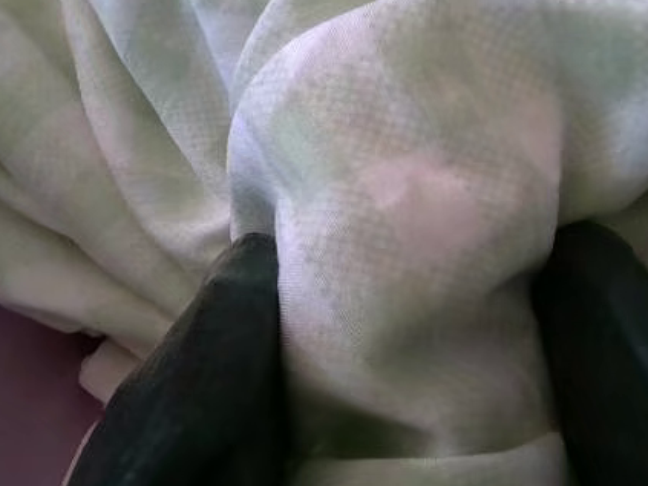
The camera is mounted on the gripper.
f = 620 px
Distance from the spot at pixel (89,98) to the pale green checked cloth located at (406,193)? No need to be exact. -> 7 cm
Which of the spot at pixel (308,108) or the spot at pixel (89,98) is the shorter distance from the camera? -> the spot at pixel (308,108)
The spot at pixel (222,14) and the pale green checked cloth located at (406,193): which of them is farther from the lens? -> the spot at pixel (222,14)
Using depth, how far is the spot at pixel (647,147) from the spot at pixel (515,272)? No need to be exact. -> 2 cm
